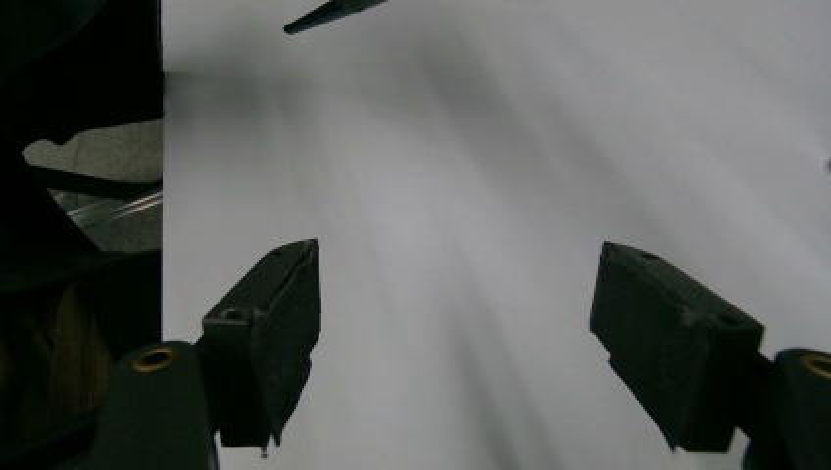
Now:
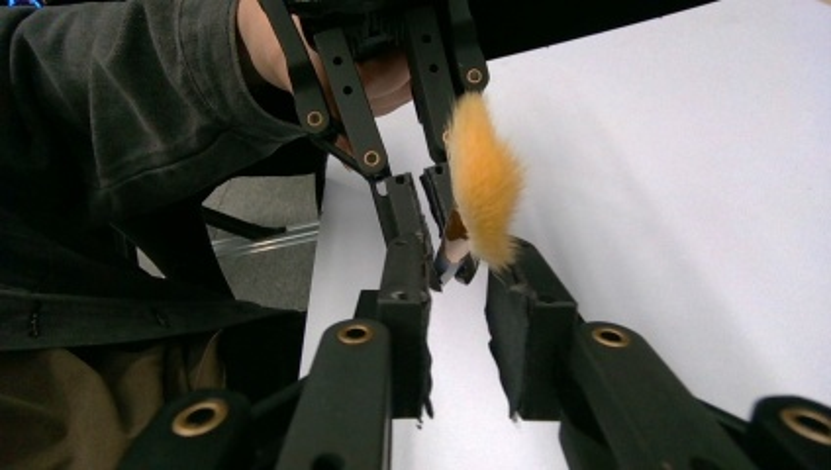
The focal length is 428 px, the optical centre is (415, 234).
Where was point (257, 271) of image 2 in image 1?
[139, 232]
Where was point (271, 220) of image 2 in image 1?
[143, 175]
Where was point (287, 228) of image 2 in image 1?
[162, 180]
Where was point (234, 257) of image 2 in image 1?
[108, 222]
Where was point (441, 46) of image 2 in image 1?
moved
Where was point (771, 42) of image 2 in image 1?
out of view
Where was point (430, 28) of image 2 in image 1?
out of view
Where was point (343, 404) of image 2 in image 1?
on the gripper
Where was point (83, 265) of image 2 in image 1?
out of view
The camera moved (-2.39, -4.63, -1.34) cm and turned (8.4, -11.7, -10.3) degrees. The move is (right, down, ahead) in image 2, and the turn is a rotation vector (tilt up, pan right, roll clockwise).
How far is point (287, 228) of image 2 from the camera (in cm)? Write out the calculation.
In image 1: (162, 180)
Lens distortion: small
Without the rotation = (162, 180) rotated by (-8.4, 11.7, 10.3) degrees = (277, 212)
Parallax in y = 212 − 228 = -16 px
Pixels from centre = 212 − 234 = -22 px
Depth = (focal length × move down − pixels from centre × move ahead) ÷ parallax = (428 × (-4.63) − (-22) × (-1.34)) ÷ (-16) = (-1981.64 − 29.48) ÷ (-16) = -2011.12 ÷ (-16) = 125.7 cm
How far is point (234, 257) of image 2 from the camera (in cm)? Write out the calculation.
In image 1: (108, 222)
Lens distortion: small
Without the rotation = (108, 222) rotated by (-8.4, 11.7, 10.3) degrees = (226, 241)
Parallax in y = 241 − 257 = -16 px
Pixels from centre = 241 − 234 = 7 px
Depth = (focal length × move down − pixels from centre × move ahead) ÷ parallax = (428 × (-4.63) − 7 × (-1.34)) ÷ (-16) = (-1981.64 − (-9.38)) ÷ (-16) = -1972.26 ÷ (-16) = 123.3 cm
